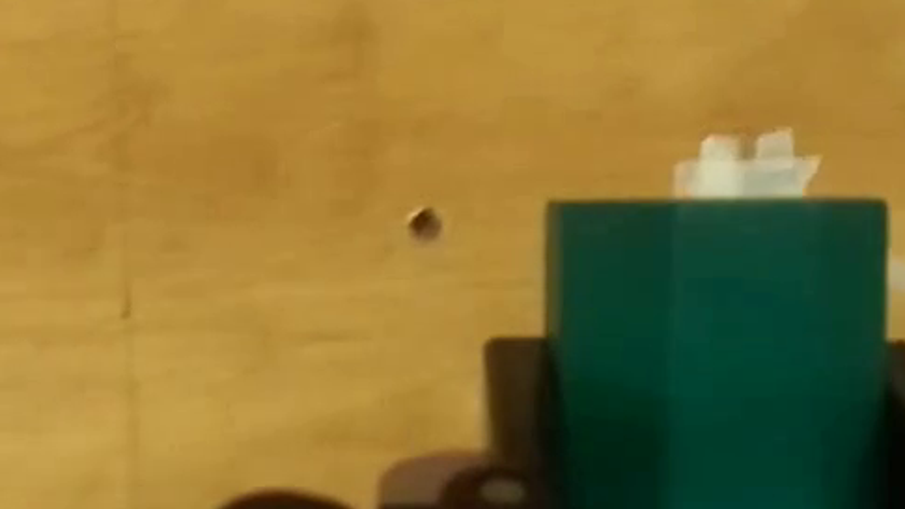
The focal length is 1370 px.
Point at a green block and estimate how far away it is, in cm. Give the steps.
Pixel: (721, 375)
Edge pixels: (555, 377), (885, 377)
Apparent size = 885 - 555 = 330 px
True size ≈ 3.6 cm
Distance = focal length * true size / apparent size = 1370 * 3.6 / 330 = 14.9 cm
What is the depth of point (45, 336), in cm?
33.5
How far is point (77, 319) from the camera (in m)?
0.337
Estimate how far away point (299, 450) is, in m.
0.366
